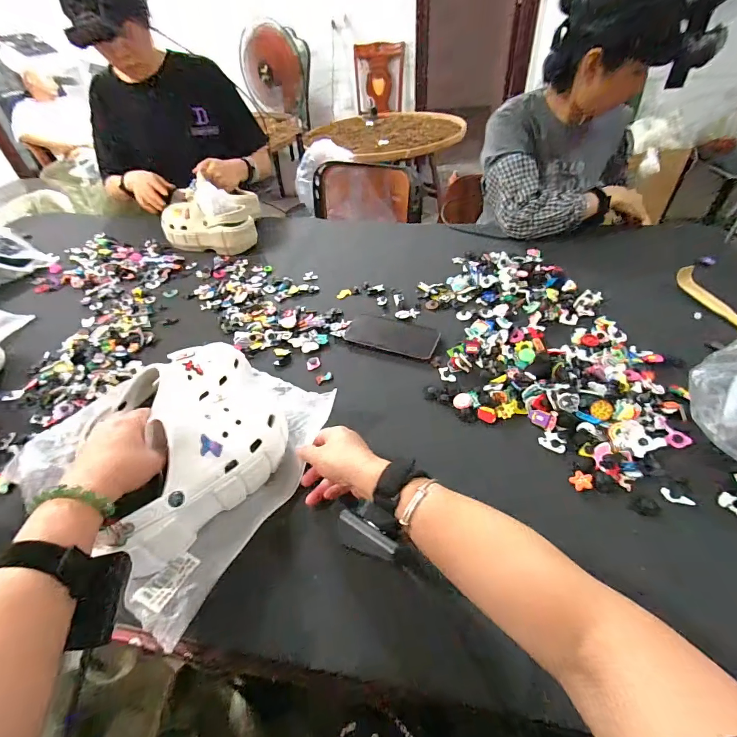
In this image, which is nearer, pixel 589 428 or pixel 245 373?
pixel 589 428

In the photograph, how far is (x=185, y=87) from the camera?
1.112 meters

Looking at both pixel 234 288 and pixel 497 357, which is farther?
pixel 234 288

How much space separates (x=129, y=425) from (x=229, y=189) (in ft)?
2.928

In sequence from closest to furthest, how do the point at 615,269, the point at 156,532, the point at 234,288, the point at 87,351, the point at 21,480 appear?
the point at 156,532 < the point at 21,480 < the point at 87,351 < the point at 234,288 < the point at 615,269

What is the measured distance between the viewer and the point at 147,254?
0.956 m

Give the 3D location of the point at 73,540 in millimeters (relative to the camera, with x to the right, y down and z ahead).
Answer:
(-230, 134, 297)

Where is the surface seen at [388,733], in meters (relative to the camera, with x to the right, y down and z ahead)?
(0.025, 0.457, 0.478)

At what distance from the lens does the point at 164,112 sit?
1.112 meters

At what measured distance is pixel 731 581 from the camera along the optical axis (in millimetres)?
391

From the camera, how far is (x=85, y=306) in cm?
82.3

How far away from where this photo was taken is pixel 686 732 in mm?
200

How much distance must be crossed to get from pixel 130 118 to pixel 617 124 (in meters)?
1.292

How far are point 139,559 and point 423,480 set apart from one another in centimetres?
32.4

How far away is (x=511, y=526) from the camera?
30.2cm

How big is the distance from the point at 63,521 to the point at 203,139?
49.44 inches

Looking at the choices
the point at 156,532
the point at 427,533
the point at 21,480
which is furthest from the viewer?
the point at 21,480

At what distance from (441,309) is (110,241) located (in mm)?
909

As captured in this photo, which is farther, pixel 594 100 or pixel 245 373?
pixel 594 100

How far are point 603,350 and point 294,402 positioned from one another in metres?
0.497

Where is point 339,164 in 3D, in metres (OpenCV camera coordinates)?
(-0.198, -1.409, 2.637)

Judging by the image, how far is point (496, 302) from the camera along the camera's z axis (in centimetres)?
74.1

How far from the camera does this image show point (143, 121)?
1086 millimetres
